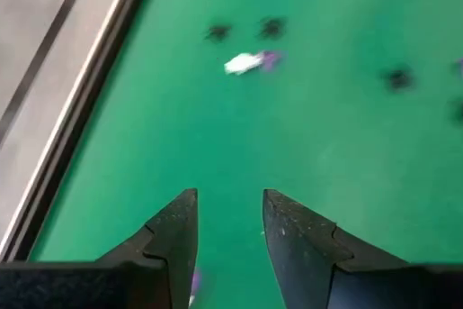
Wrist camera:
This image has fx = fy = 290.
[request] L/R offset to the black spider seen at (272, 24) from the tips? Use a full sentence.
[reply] Lining my fingers up with the black spider seen at (272, 24) takes a sideways move of 6.8 centimetres right.
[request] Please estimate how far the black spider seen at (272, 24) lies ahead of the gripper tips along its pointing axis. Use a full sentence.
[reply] Measured along the approach axis, the fingertips are short of the black spider seen at (272, 24) by 27.0 centimetres.
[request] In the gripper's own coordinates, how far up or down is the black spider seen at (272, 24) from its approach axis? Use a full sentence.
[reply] For the arm to point straight at the black spider seen at (272, 24), its up/down shift in the gripper's own frame is 7.7 centimetres up.
